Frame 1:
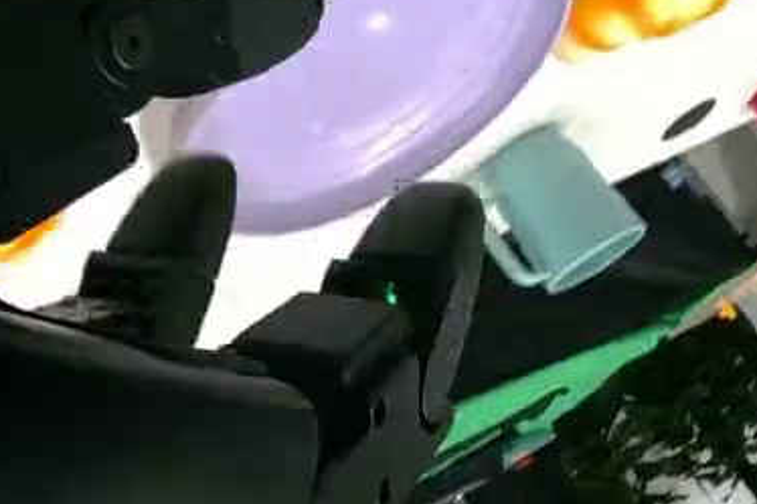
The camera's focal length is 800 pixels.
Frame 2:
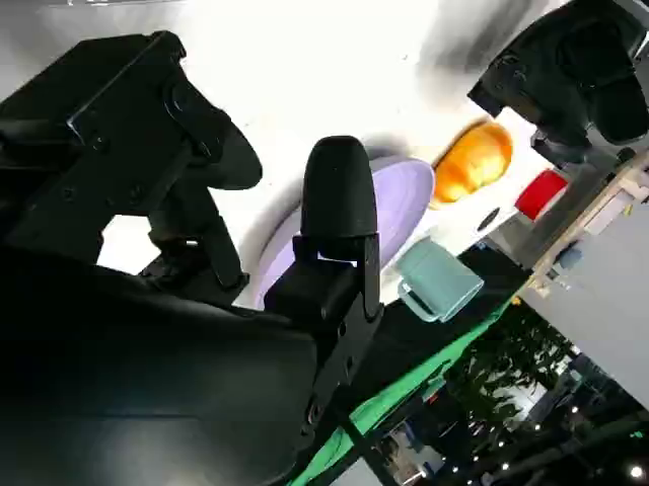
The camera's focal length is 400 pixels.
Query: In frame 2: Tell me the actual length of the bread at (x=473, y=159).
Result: 9.7 cm
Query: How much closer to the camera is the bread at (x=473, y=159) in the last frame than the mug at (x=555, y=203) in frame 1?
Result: 15.3 cm
